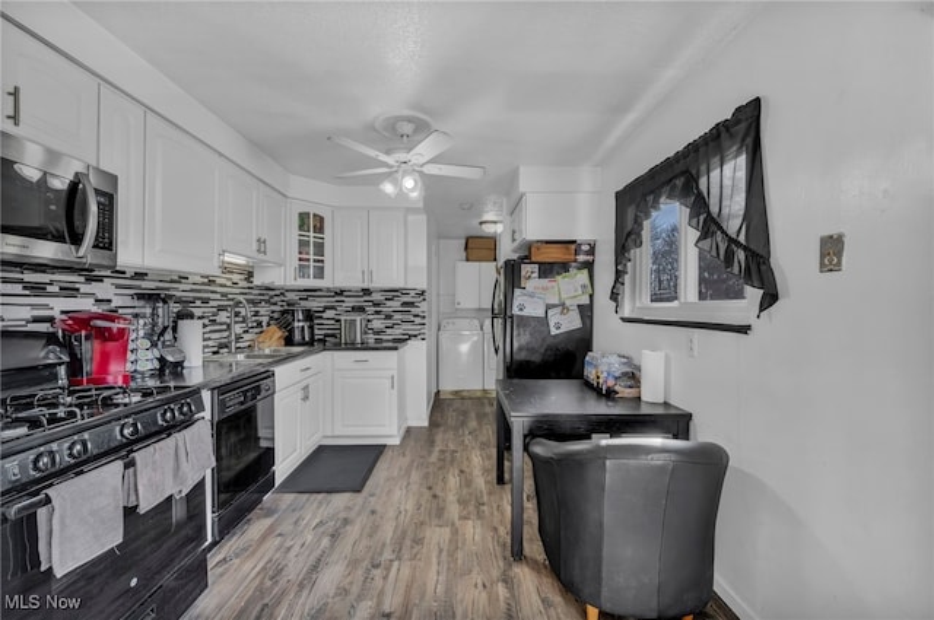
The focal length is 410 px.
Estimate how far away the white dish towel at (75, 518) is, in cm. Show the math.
Edges: (122, 461), (41, 569)
Physical size ≈ 38.4 cm
Apparent size = √((122 - 41)² + (569 - 461)²) = 135 px
Distance = focal length · physical size / apparent size = 410 · 38.4 / 135 = 116.6 cm
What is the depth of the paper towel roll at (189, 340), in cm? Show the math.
Edges: (190, 319), (189, 367)
Physical size ≈ 27.7 cm
Apparent size = √((190 - 189)² + (367 - 319)²) = 48 px
Distance = focal length · physical size / apparent size = 410 · 27.7 / 48 = 236.6 cm
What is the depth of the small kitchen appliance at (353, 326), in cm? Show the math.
Edges: (353, 312), (353, 345)
Physical size ≈ 31.3 cm
Apparent size = 345 - 312 = 33 px
Distance = focal length · physical size / apparent size = 410 · 31.3 / 33 = 388.9 cm
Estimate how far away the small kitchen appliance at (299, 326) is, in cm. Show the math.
Edges: (301, 307), (301, 346)
Physical size ≈ 35.6 cm
Apparent size = 346 - 307 = 39 px
Distance = focal length · physical size / apparent size = 410 · 35.6 / 39 = 374.3 cm
